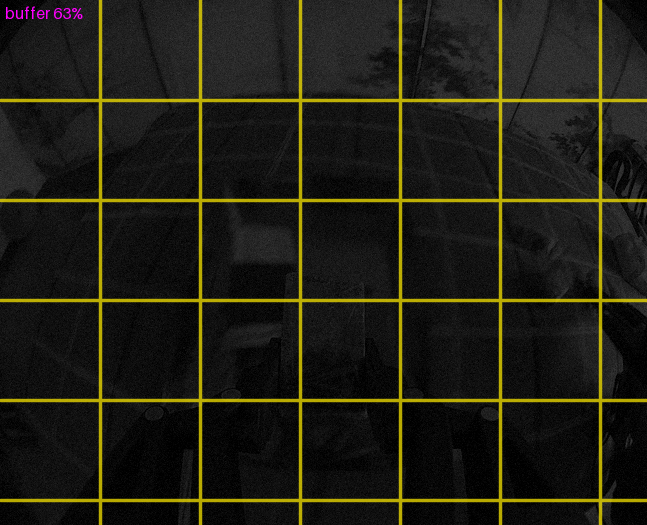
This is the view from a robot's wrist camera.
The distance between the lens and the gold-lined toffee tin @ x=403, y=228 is 22.8 centimeters.
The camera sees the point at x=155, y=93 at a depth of 76.8 centimeters.
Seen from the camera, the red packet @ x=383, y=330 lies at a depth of 16.0 centimeters.
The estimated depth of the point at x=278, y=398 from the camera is 9.5 centimeters.
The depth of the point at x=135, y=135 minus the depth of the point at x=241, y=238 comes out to 73.6 centimeters.
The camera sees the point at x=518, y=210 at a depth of 29.6 centimeters.
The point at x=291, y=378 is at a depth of 9.9 centimeters.
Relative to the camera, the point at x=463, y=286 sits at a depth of 23.3 centimeters.
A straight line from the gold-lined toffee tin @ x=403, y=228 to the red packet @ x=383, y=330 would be 10.6 centimeters long.
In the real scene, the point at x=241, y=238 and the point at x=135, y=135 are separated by 130.7 centimeters, point to point.
